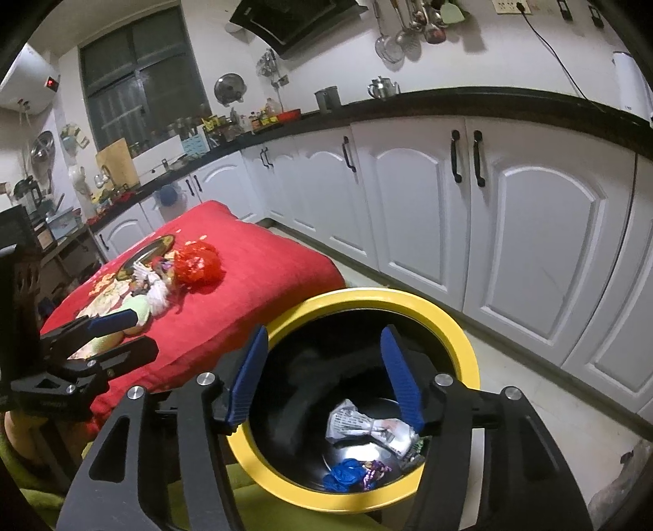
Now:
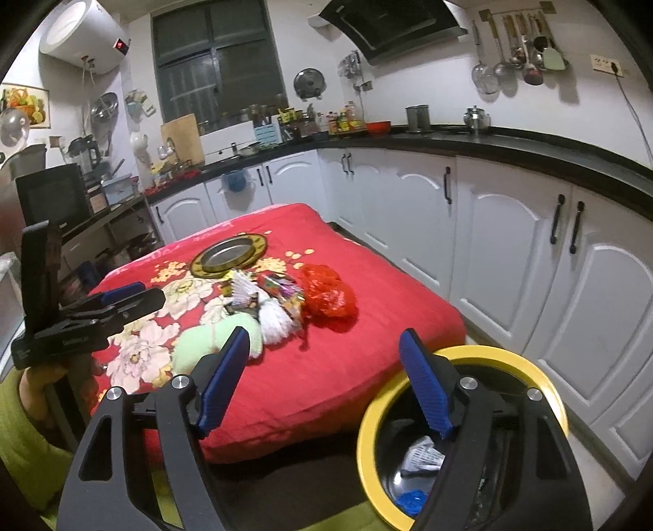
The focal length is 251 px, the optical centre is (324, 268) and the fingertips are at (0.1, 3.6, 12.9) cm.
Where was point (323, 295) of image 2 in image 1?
[187, 263]
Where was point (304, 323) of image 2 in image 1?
[180, 292]
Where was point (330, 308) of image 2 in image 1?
[192, 272]
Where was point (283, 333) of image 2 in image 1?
[164, 303]
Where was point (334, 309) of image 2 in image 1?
[195, 272]
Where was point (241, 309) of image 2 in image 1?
[139, 293]
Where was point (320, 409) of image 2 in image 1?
[186, 361]
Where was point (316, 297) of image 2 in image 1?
[182, 265]
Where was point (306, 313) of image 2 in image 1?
[184, 284]
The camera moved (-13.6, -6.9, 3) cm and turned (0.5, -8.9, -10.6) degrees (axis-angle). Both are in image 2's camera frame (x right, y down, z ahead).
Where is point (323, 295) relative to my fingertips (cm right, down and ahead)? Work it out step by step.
Match in image 1: (187, 263)
Lens distortion: too large to triangulate
Depth ≈ 30.9 cm
Right of the camera = (x − centre x) × depth ÷ focal length = (323 − 324) × 30.9 ÷ 251 = -0.1 cm
Down from the camera = (y − centre y) × depth ÷ focal length = (295 − 268) × 30.9 ÷ 251 = 3.3 cm
Offset = (right, down, depth) − fingertips = (-0.1, 3.3, 30.9) − (0.1, 3.6, 12.9) = (-0.2, -0.3, 18.0) cm
Would closing now pinch that exact spot? no
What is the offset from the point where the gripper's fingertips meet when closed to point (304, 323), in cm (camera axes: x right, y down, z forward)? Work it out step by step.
Match in image 1: (180, 292)
Lens distortion: too large to triangulate
Depth ≈ 33.6 cm
Right of the camera ≈ -2.8 cm
Down from the camera ≈ 7.5 cm
Offset = (right, down, depth) − fingertips = (-2.8, 7.5, 33.6) − (0.1, 3.6, 12.9) = (-2.9, 3.9, 20.7) cm
Would closing now pinch that exact spot? no
